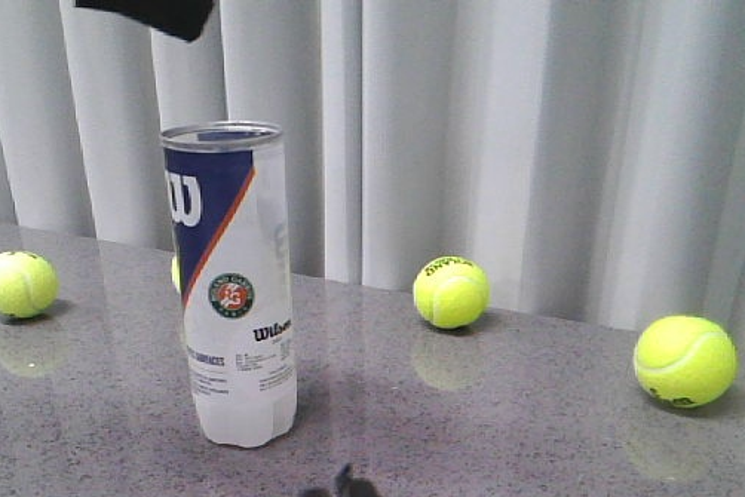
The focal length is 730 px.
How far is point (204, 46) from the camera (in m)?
0.782
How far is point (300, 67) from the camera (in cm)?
75.0
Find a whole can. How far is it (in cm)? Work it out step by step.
Position in the image: (233, 282)
Endpoints: (180, 290), (289, 278)
Apparent span = √((289 - 180)² + (290 - 278)²) = 110 px
True span ≈ 6.9 cm
Depth = focal length × true span / apparent span = 730 × 6.9 / 110 = 45.8 cm
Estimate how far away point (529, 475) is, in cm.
47.2
